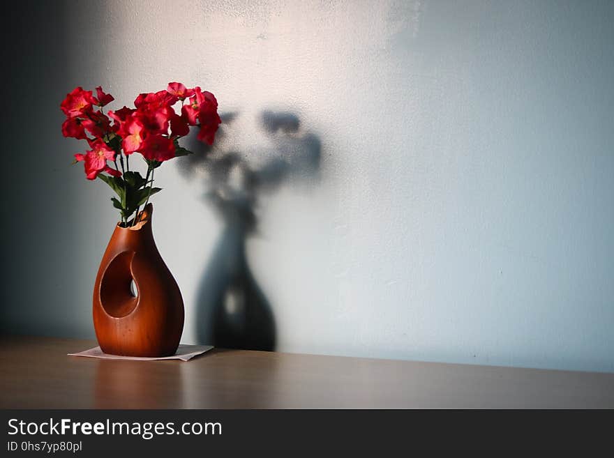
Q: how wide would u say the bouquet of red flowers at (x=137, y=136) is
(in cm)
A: The bouquet of red flowers at (x=137, y=136) measures 20 centimetres across.
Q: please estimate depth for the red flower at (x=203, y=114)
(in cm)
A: The red flower at (x=203, y=114) has a depth from the camera of 128 centimetres.
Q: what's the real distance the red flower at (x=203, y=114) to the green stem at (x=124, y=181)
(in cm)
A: The distance of the red flower at (x=203, y=114) from the green stem at (x=124, y=181) is about 14 centimetres.
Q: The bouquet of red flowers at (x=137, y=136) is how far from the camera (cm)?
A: Looking through the camera, the bouquet of red flowers at (x=137, y=136) is about 123 centimetres away.
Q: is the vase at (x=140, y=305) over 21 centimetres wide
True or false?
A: false
